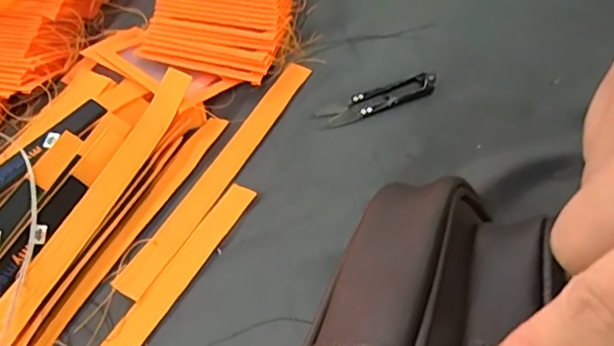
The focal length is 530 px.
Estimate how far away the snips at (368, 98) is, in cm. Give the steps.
Opposite edges: (313, 118), (435, 74)
Physical span ≈ 10.2 cm
Span in pixels = √((435 − 313)² + (118 − 74)²) = 130 px
Depth = focal length × physical span ÷ span in pixels = 530 × 10.2 ÷ 130 = 41.6 cm
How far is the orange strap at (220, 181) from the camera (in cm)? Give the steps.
Opposite edges: (306, 68), (122, 293)
Physical span ≈ 20.9 cm
Span in pixels = √((306 − 122)² + (293 − 68)²) = 291 px
Depth = focal length × physical span ÷ span in pixels = 530 × 20.9 ÷ 291 = 38.1 cm
